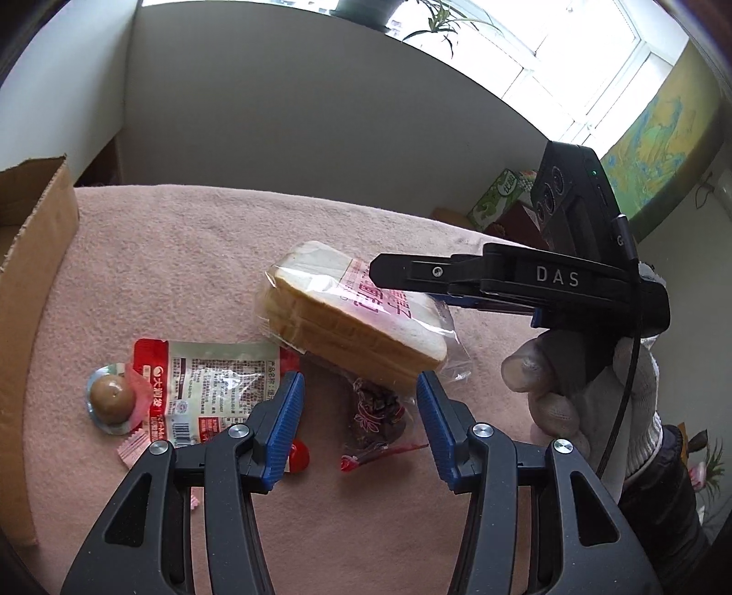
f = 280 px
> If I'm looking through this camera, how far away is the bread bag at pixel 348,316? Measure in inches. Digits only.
5.2
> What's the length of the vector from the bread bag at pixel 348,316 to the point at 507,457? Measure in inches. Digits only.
3.6
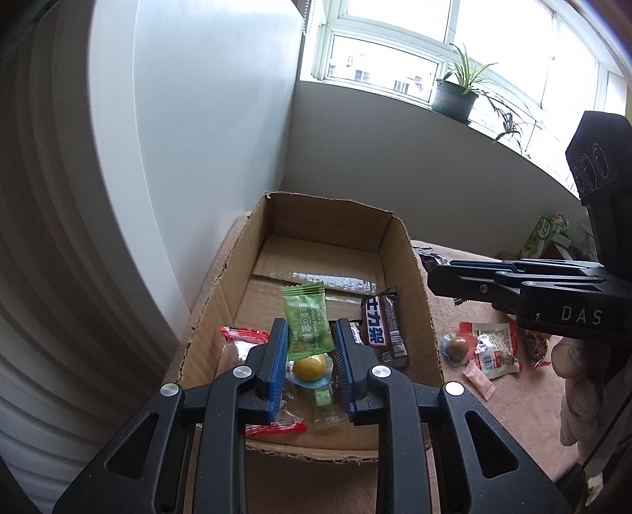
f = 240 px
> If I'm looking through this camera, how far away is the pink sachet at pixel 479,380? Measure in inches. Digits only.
7.6
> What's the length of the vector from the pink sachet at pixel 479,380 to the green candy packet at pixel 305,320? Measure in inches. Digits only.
8.6
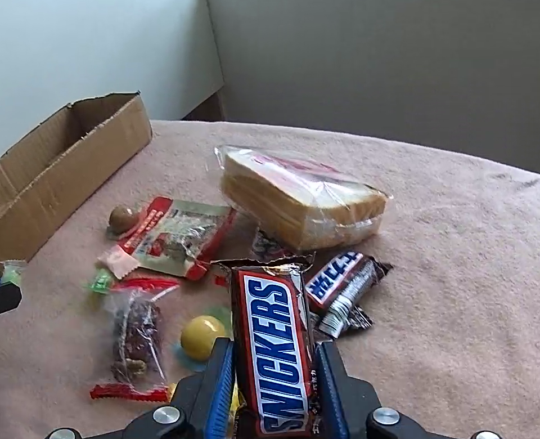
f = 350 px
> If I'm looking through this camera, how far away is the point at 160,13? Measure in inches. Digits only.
24.6
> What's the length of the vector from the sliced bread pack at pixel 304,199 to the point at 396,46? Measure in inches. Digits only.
24.8
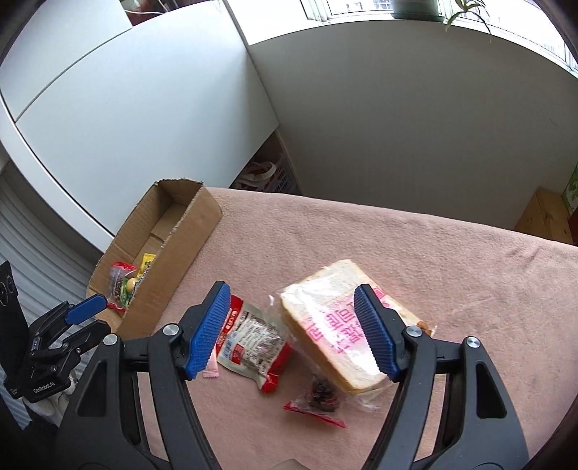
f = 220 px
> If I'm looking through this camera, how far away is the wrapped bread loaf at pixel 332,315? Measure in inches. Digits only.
6.0
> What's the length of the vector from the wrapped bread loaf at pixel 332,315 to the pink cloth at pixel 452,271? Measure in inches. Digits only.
5.6
